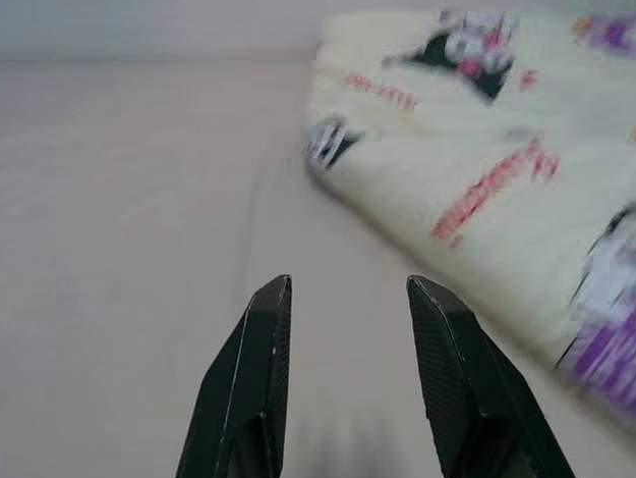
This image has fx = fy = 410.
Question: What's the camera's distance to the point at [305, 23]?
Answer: ~82.9 cm

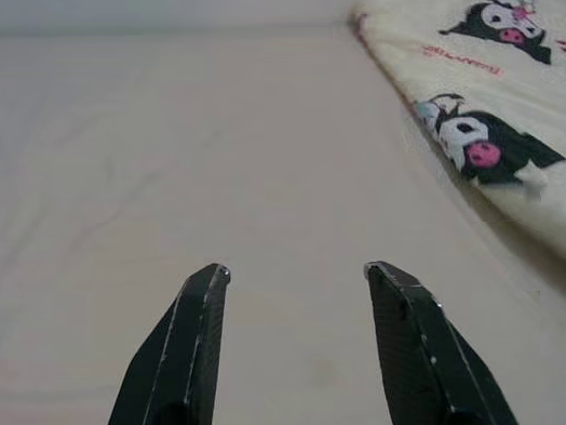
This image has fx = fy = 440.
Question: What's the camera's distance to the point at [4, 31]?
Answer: ~83.1 cm

